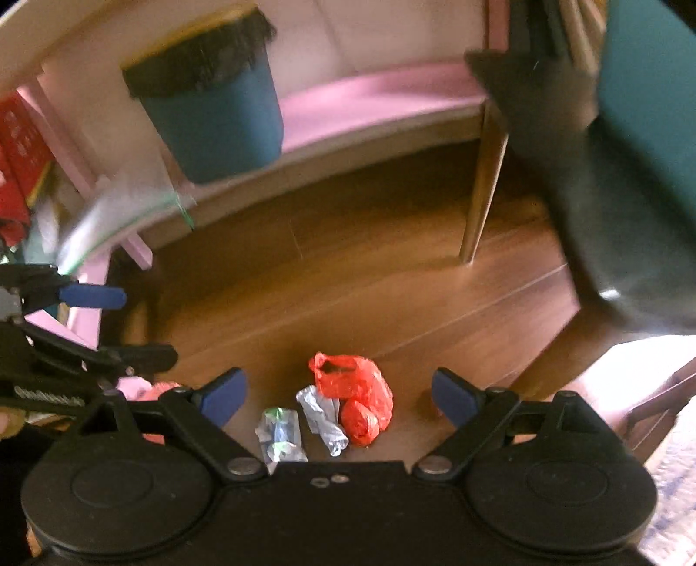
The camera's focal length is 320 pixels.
Question: Point to a wood floor, then give the depth in cm.
Answer: (348, 283), 66.7 centimeters

Question: Is the spot at pixel (191, 155) nearer the camera than the spot at pixel (132, 292), or is it the reverse?
Answer: the spot at pixel (191, 155)

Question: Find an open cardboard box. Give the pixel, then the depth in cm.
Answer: not in the image

